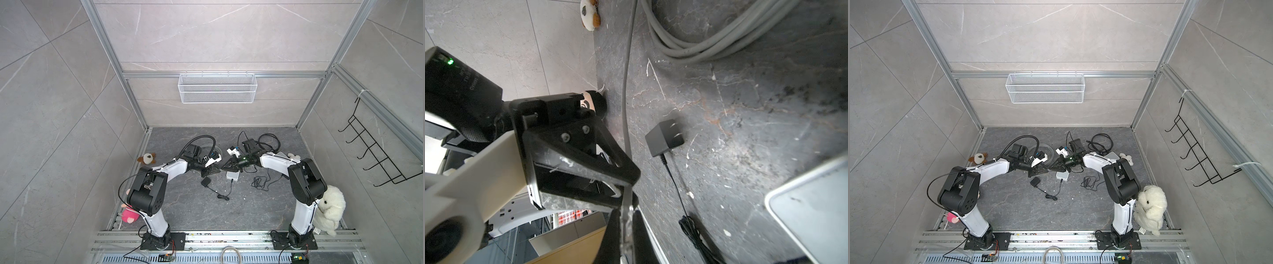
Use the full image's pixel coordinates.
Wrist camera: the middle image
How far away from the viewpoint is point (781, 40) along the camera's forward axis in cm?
9.4

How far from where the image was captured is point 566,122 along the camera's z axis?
13.2cm

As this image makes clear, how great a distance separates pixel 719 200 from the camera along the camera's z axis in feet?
0.523

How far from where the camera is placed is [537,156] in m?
0.110

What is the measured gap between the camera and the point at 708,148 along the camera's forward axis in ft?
0.526

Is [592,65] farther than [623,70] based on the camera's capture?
Yes

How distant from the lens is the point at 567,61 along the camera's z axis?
563 mm

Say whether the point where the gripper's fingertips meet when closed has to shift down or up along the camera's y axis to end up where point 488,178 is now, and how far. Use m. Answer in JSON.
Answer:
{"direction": "up", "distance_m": 0.021}

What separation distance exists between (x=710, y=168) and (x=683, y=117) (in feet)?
0.209

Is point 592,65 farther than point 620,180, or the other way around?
point 592,65

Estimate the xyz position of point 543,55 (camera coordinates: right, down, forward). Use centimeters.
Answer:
(-30.0, -25.5, 52.5)

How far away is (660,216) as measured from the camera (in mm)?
292

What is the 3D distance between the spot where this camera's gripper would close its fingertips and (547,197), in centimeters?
6.9

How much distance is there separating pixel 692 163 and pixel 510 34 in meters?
0.624

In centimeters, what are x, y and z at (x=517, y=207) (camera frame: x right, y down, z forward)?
(-26.6, 16.9, 35.7)

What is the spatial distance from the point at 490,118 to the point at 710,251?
0.281 metres

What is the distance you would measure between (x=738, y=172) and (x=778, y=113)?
5.7 centimetres

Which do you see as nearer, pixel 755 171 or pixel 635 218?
pixel 635 218

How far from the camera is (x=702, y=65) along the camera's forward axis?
14.8 centimetres

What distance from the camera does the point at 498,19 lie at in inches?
17.36

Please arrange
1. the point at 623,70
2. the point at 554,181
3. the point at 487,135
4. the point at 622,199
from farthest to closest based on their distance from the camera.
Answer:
1. the point at 623,70
2. the point at 487,135
3. the point at 554,181
4. the point at 622,199

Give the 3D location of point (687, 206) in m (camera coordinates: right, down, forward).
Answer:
(0.085, 0.100, 0.212)

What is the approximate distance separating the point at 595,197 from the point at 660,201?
205 mm

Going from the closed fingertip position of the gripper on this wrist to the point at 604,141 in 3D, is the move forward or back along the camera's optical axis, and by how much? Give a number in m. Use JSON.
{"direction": "forward", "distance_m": 0.041}

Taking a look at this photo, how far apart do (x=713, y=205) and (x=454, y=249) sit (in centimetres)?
20.9

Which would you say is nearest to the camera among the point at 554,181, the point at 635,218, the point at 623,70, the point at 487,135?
the point at 635,218

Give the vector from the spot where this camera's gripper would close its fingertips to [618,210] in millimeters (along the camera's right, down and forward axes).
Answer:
(-5, -6, -4)
